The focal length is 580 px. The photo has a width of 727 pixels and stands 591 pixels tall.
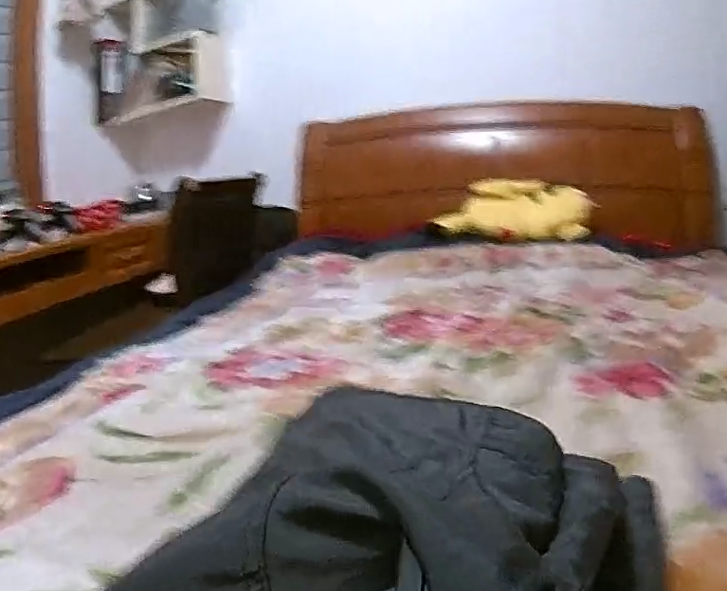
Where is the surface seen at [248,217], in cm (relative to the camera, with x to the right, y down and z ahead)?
(-35.4, -24.4, 182.1)

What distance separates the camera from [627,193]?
5.709 ft

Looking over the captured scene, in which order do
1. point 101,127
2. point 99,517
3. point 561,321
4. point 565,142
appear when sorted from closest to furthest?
1. point 99,517
2. point 561,321
3. point 565,142
4. point 101,127

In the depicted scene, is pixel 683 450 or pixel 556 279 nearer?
pixel 683 450

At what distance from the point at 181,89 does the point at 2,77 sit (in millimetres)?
707

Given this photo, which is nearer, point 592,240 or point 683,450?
point 683,450

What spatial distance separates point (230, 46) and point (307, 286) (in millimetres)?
1225

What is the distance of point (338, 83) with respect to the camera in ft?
6.88

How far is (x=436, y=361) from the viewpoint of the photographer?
844 mm

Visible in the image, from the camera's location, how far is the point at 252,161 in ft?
7.40

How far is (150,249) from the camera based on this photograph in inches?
78.29

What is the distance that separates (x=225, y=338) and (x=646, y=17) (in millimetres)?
1668

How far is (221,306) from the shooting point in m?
1.42

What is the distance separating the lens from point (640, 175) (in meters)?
1.73

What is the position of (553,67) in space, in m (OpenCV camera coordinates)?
(0.602, -0.784, 1.844)

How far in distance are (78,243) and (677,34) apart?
199.5 cm

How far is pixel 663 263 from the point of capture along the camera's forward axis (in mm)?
1530
